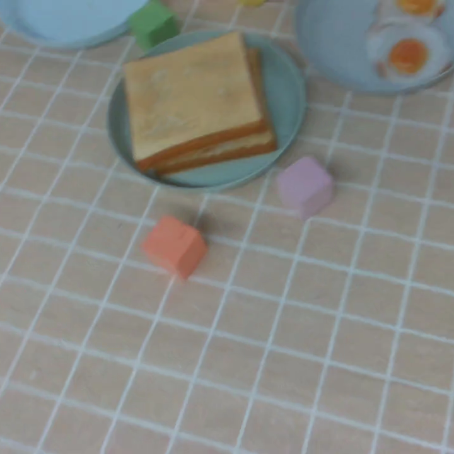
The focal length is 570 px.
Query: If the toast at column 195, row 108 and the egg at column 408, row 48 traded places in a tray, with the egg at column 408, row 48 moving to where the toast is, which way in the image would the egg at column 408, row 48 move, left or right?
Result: left
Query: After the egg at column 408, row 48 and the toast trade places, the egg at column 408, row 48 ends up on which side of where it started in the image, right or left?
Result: left
